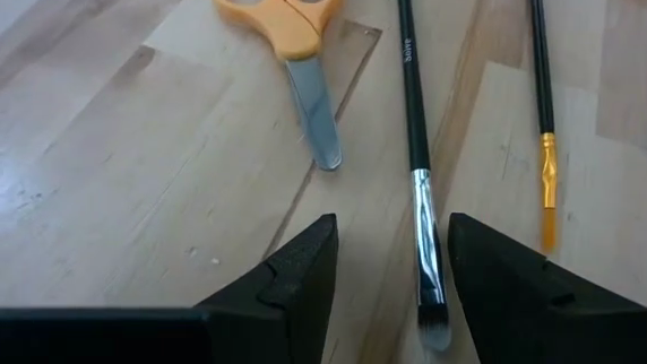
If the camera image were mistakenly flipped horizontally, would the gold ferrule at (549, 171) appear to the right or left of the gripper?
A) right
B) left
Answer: B)
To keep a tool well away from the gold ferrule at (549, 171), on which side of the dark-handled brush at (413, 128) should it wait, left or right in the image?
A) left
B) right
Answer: A)
